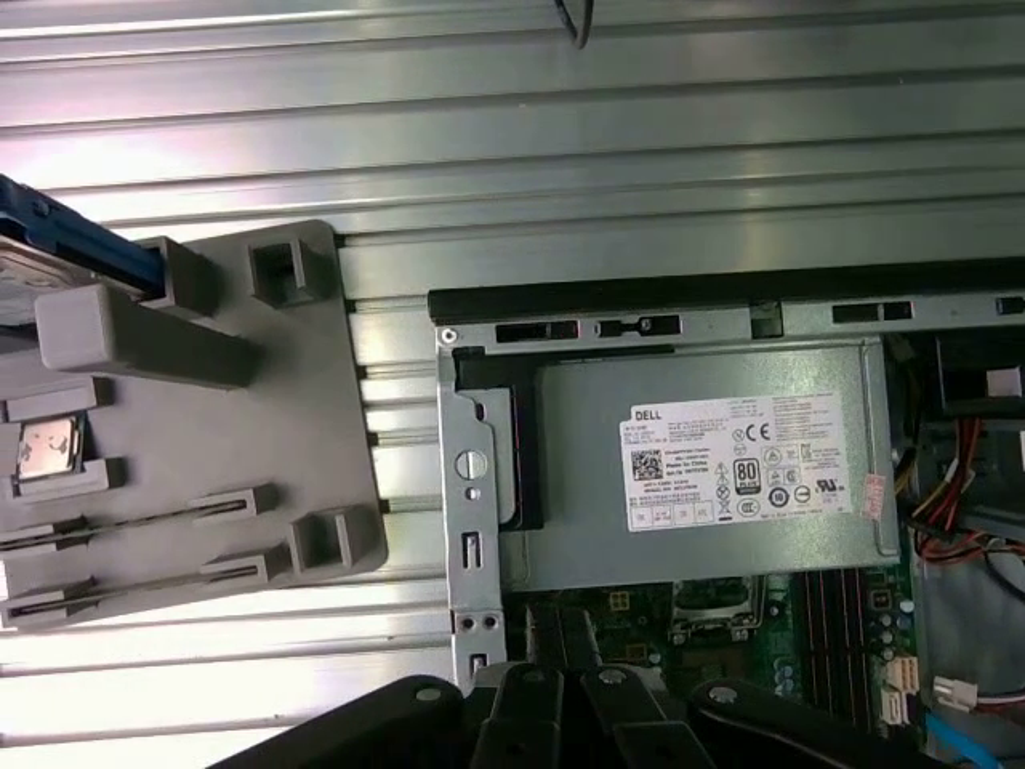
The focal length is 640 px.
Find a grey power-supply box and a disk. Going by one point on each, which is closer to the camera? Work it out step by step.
Grey power-supply box: pixel (703, 465), depth ≈ 21.6 cm
Disk: pixel (29, 269), depth ≈ 26.4 cm
Depths: 21.6 < 26.4
Answer: grey power-supply box
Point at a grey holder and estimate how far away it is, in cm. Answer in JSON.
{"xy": [192, 434], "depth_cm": 36.5}
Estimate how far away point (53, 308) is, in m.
0.229
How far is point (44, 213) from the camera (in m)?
0.248
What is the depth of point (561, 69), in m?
0.383
